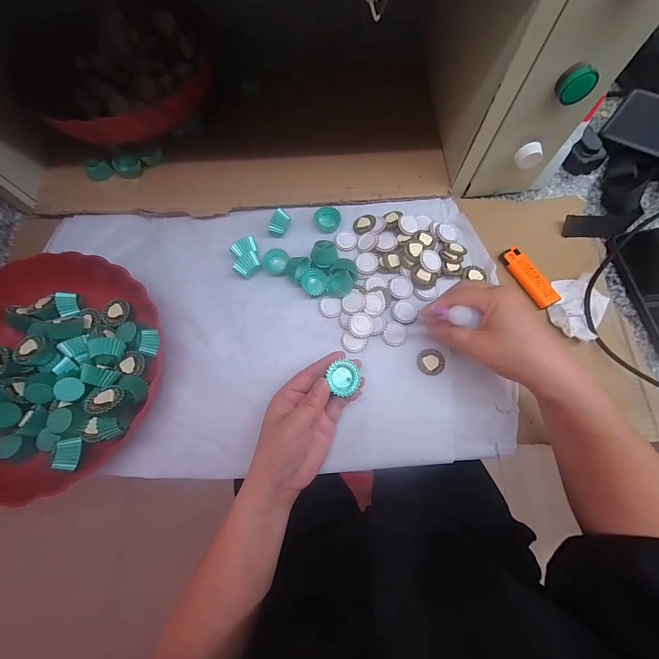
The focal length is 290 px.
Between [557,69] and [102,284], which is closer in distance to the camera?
[557,69]

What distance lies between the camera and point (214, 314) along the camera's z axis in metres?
0.346

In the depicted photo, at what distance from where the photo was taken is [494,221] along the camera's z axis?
0.382 m

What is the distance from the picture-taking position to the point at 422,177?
1.282 ft

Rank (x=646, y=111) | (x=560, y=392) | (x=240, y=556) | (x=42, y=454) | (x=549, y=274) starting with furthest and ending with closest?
1. (x=646, y=111)
2. (x=549, y=274)
3. (x=42, y=454)
4. (x=240, y=556)
5. (x=560, y=392)

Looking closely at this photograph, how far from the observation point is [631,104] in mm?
398

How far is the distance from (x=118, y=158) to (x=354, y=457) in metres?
0.480

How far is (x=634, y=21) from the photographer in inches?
9.02

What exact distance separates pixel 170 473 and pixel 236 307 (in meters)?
0.189

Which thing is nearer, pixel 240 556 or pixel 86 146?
pixel 240 556

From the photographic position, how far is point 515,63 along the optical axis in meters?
0.252

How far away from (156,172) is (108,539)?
3.458ft

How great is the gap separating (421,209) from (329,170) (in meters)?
0.143

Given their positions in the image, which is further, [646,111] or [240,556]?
[646,111]

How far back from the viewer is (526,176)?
0.370 m

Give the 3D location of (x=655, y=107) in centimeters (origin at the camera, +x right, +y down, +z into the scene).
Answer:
(43.4, -29.5, 39.1)

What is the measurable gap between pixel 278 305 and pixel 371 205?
17.9 cm

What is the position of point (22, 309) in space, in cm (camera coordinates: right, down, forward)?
(-35.2, -2.2, 33.7)

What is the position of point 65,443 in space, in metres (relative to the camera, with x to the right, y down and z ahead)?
(-0.261, 0.112, 0.290)

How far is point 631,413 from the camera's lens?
0.315 meters

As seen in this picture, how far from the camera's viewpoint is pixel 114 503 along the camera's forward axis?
2.924ft

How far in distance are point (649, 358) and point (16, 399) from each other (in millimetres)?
692

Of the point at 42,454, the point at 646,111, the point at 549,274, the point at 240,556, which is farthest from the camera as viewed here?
the point at 646,111
